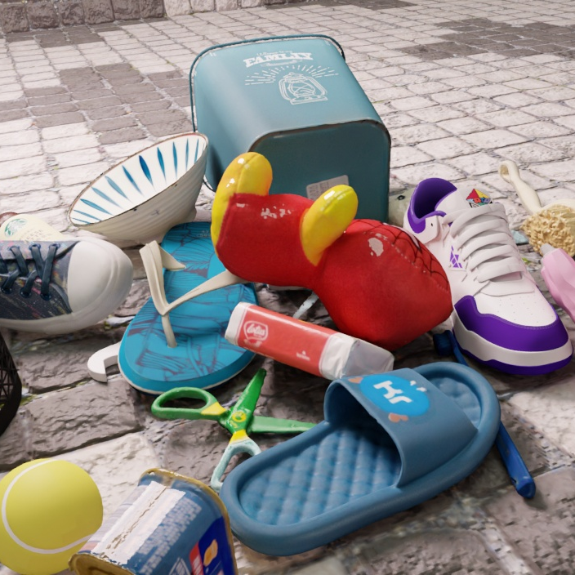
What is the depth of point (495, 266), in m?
0.61
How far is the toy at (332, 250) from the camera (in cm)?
62.5
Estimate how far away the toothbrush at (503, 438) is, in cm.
55.3
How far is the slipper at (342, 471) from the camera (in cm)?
48.7
